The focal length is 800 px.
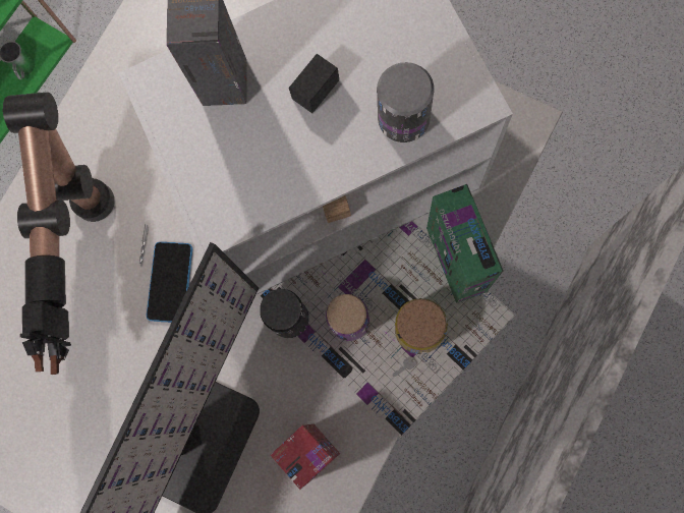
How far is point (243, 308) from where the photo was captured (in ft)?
4.40

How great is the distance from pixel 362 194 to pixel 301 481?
0.46 metres

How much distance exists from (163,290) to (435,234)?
51.3 cm

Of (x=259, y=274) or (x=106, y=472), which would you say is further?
(x=259, y=274)

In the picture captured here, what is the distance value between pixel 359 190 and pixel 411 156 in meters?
0.20

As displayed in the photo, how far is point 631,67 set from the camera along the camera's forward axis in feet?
7.51

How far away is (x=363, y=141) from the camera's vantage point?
1134mm

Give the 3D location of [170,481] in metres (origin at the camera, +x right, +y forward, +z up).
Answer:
(-0.304, 1.407, -0.400)

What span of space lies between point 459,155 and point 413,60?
0.21 m

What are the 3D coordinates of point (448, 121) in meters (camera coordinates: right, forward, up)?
(0.151, 1.133, 0.191)

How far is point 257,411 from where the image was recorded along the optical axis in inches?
56.00

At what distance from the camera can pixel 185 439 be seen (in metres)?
1.32

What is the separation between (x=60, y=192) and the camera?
1379 mm

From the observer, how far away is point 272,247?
4.253 ft

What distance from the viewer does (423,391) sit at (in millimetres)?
1421

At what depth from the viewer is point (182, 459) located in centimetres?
141.3

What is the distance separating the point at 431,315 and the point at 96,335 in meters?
0.62

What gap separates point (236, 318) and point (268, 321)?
53 millimetres

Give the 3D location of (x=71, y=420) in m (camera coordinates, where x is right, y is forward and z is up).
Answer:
(-0.495, 1.448, -0.301)
